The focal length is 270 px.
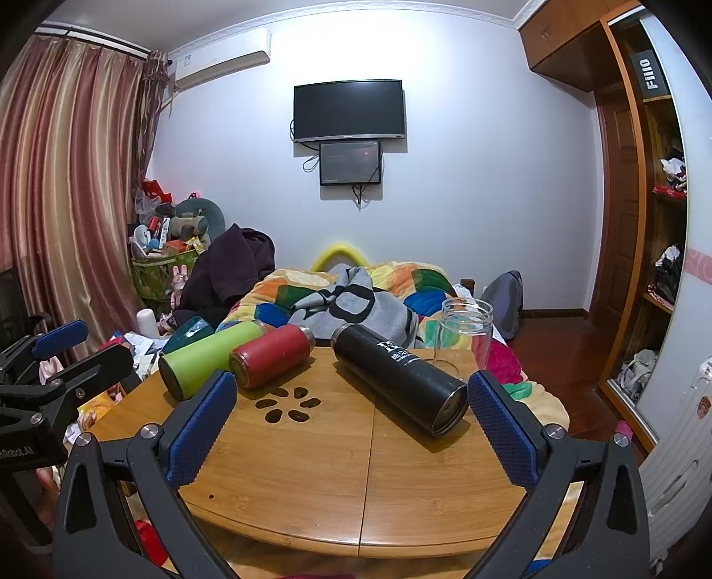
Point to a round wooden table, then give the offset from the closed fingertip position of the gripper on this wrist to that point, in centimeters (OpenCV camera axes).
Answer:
[338,481], offset (-1.1, 13.1, 7.8)

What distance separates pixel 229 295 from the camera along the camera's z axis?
1.002m

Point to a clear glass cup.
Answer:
(465,334)

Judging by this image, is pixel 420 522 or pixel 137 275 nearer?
pixel 420 522

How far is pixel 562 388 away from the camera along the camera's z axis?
1166 millimetres

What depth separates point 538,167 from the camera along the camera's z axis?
61.14 inches

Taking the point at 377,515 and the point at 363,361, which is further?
the point at 363,361

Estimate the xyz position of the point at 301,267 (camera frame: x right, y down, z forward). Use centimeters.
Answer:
(-36.0, -21.5, 201.4)

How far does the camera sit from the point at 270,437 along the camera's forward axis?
0.261 m

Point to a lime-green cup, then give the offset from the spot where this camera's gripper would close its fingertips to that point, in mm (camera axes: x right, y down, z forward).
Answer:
[205, 359], offset (-194, 48, 197)

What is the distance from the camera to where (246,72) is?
1507 mm

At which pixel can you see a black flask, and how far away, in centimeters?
(401, 374), 28.5 centimeters

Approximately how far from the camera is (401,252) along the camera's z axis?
190.2 cm

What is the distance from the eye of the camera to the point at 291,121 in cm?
164.1

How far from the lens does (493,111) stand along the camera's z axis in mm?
1457

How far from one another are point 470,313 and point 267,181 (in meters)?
1.890

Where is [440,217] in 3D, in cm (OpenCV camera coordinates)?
(63.3, -54.7, 178.3)

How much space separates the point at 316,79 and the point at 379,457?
84.75 inches

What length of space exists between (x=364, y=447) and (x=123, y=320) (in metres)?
2.055

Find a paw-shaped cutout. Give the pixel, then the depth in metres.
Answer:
(289,403), 0.320 metres

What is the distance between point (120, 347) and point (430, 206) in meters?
1.906

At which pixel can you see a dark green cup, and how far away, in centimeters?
[189, 332], 37.6 centimeters
